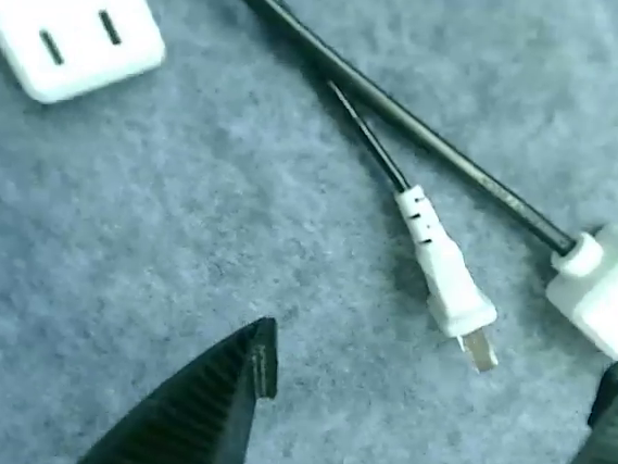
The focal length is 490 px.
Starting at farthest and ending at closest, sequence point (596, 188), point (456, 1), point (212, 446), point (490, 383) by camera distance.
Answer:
point (490, 383) > point (596, 188) > point (456, 1) > point (212, 446)

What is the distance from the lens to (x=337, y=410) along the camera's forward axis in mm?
159

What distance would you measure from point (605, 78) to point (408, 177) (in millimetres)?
56

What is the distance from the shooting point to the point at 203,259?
0.443 ft

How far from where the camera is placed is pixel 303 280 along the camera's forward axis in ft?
0.460

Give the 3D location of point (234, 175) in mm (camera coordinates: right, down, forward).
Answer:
(-19, -15, 127)

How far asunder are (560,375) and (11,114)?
0.177m

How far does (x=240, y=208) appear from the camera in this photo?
0.429 ft

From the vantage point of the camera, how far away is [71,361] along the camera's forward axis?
0.469ft

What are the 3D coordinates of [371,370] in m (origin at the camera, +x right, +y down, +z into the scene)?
(0.020, 0.044, 0.154)

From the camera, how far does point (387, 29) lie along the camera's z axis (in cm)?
11.8

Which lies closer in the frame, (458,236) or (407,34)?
(407,34)

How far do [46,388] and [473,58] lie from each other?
0.150m

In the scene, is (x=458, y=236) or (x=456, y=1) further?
(x=458, y=236)

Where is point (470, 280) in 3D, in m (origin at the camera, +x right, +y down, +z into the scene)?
(0.044, 0.013, 0.131)

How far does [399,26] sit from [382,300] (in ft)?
0.244

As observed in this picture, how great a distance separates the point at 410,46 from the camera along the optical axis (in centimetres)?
11.9

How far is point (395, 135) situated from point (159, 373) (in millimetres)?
98

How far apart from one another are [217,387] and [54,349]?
0.071 metres

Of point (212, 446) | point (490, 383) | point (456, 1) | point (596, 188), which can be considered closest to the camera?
point (212, 446)

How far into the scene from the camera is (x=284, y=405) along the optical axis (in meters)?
0.156

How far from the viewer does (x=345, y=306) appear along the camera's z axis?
0.145 meters

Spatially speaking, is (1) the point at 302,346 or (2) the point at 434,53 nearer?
(2) the point at 434,53
